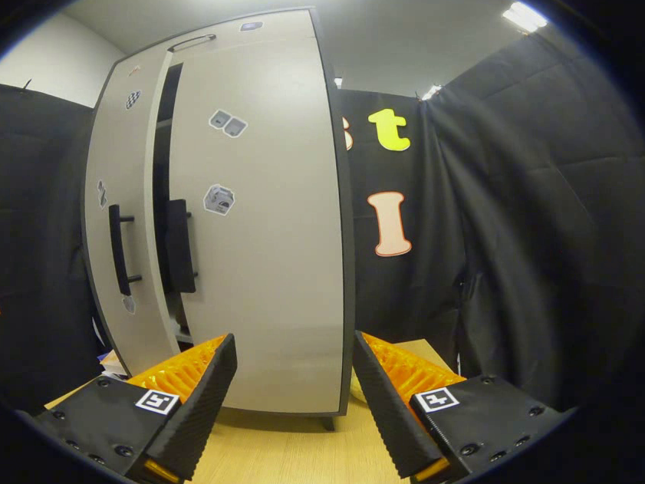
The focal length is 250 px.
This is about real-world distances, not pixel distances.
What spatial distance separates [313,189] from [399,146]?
1.076 m

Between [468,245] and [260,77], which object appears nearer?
[260,77]

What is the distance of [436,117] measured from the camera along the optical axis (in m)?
1.168

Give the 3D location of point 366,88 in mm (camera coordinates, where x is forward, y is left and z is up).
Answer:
(1209, -301, 1053)

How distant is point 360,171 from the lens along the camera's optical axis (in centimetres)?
108.0

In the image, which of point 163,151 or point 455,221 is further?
point 455,221

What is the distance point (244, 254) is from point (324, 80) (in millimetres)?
311

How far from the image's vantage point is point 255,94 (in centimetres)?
28.6

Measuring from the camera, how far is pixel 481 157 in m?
0.918

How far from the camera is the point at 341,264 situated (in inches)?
12.26

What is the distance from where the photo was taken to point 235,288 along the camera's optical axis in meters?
0.311

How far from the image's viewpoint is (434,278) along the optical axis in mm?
1156

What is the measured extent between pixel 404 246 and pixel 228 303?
984 mm

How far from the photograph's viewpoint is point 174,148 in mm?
286

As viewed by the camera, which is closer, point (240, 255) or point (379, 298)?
point (240, 255)

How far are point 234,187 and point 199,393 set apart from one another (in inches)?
11.06

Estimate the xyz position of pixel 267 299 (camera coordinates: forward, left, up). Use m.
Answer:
(0.313, 0.072, -0.088)

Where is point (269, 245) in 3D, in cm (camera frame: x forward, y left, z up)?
(30.8, 6.7, -0.5)

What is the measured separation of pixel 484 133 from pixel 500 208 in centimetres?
40.6

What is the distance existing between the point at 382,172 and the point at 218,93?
94.9cm

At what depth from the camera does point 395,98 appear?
1184mm
